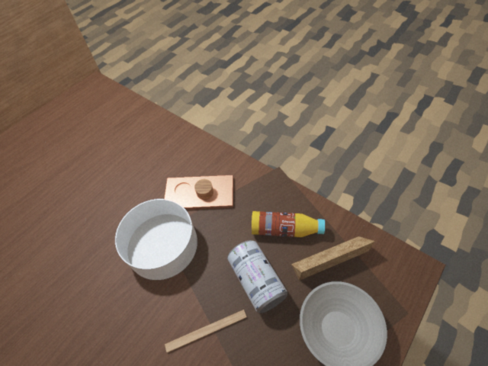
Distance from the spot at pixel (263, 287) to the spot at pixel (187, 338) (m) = 0.170 m
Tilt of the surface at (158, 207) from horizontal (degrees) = 90 degrees
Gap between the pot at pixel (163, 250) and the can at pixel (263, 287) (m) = 0.077 m
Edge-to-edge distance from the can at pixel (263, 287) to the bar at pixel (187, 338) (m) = 0.024 m
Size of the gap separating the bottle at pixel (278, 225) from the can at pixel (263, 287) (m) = 0.025 m
